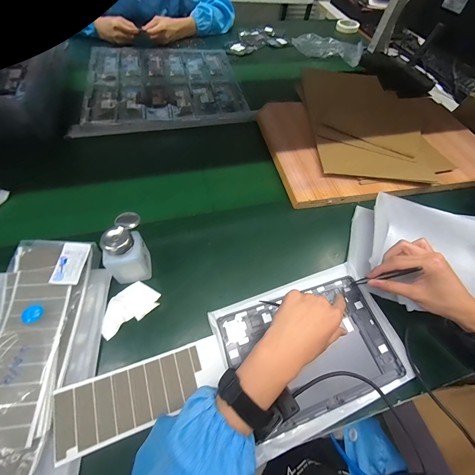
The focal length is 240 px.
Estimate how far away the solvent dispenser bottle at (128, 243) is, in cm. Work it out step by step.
Opposite edges: (126, 211), (126, 284)
Actual size: about 11.4 cm
Size in pixels = 284 - 211 = 73 px
Depth = focal length * actual size / size in pixels = 240 * 11.4 / 73 = 37.5 cm
